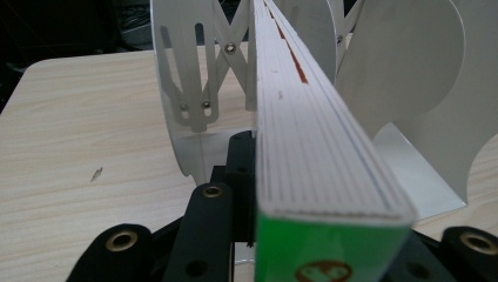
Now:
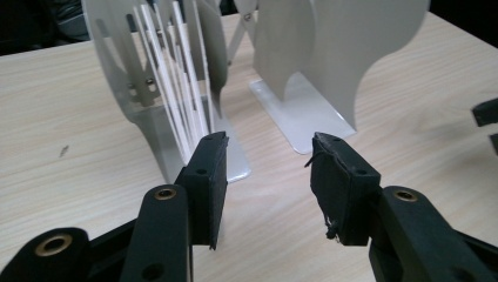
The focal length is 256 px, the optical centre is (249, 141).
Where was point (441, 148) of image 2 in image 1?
out of view
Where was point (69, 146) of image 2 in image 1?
[104, 169]
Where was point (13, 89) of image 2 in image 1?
[61, 94]
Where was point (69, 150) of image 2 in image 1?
[102, 175]
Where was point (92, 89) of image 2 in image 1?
[140, 104]
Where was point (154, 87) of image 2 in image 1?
[210, 111]
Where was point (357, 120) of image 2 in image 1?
[468, 189]
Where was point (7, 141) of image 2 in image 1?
[41, 153]
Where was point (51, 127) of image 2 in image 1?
[88, 142]
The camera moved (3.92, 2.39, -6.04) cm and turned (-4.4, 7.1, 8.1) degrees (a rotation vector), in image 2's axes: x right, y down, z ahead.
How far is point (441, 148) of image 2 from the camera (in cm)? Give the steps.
In image 1: out of view, so can't triangulate
Estimated depth ~ 30.7 cm
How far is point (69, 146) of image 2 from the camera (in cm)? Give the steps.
In image 1: (104, 169)
Lens distortion: small
Corrected for the turn = (104, 169) rotated by (4.4, -7.1, -8.1) degrees = (65, 175)
Parallax in y = 175 - 146 = 29 px
Pixels from centre = 175 - 141 = 34 px
Depth = (focal length * move down - pixels from centre * move ahead) / parallax = (256 * 2.39 - 34 * (-6.04)) / 29 = (611.84 - (-205.36)) / 29 = 817.2 / 29 = 28.2 cm
